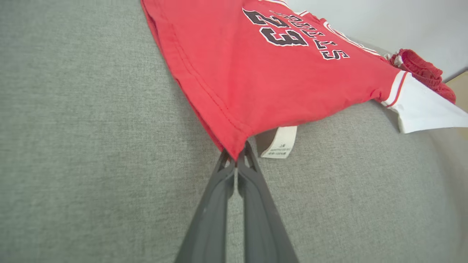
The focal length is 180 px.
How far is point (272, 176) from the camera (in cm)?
13.9
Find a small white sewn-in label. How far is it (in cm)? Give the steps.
Position in the image: (280, 143)
Opposite edges: (272, 158), (293, 126)
Apparent span = √((293 - 272)² + (158 - 126)²) = 38 px
Actual span ≈ 3.1 cm
Depth = focal length × actual span / apparent span = 180 × 3.1 / 38 = 14.7 cm
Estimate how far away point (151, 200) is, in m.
0.105
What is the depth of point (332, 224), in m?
0.145
